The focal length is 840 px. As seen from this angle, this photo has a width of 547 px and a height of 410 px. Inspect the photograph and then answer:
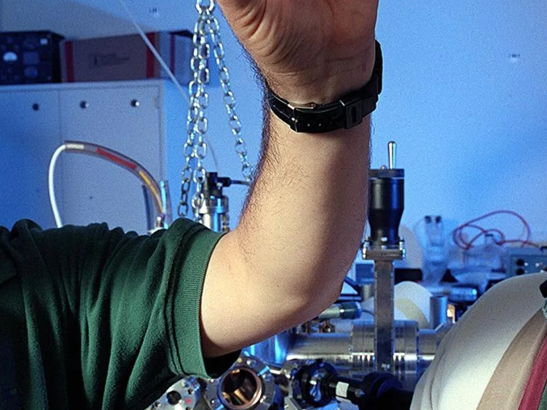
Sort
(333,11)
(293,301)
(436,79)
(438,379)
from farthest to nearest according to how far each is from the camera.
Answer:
(436,79), (438,379), (293,301), (333,11)

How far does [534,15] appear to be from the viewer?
3882mm

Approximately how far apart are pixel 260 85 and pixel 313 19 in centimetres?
12

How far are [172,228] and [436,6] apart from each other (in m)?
3.05

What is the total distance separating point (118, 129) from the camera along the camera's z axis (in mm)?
4004

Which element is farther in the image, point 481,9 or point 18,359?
point 481,9

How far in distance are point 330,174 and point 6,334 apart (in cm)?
42

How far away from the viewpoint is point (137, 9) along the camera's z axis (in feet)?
14.2

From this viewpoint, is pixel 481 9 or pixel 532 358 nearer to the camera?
pixel 532 358

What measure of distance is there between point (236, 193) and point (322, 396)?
2.60m

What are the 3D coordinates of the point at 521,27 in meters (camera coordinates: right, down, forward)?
(1.13, -0.81, 3.87)

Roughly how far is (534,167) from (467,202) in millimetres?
351

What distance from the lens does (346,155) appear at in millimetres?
795

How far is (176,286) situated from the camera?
94 cm

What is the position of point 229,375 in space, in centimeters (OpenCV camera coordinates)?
(-7, 27, 131)

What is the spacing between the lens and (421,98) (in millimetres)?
3783

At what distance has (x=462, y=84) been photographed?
3.79 meters

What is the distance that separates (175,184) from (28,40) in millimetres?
1004

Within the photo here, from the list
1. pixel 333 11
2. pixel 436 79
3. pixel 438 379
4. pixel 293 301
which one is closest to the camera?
pixel 333 11

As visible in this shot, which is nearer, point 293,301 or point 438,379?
point 293,301

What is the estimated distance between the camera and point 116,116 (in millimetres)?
4011

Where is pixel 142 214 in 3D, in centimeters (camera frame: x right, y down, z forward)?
(-61, 5, 394)

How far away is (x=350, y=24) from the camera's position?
73 cm
